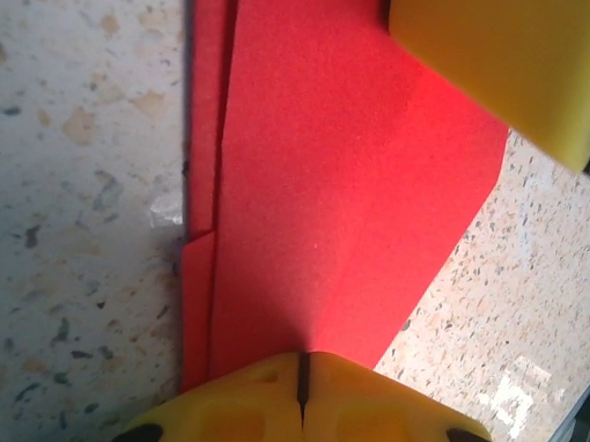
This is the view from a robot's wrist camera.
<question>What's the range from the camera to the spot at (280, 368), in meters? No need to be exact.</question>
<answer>about 0.08 meters</answer>
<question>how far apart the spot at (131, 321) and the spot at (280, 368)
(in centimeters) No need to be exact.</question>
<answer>about 3 centimeters</answer>
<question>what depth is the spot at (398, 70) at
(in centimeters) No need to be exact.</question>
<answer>about 8 centimeters</answer>
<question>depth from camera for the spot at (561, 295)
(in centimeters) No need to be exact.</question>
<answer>about 20 centimeters</answer>
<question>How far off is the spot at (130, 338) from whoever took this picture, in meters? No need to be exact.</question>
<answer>about 0.07 meters</answer>
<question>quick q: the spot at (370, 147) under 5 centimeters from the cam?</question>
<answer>no</answer>
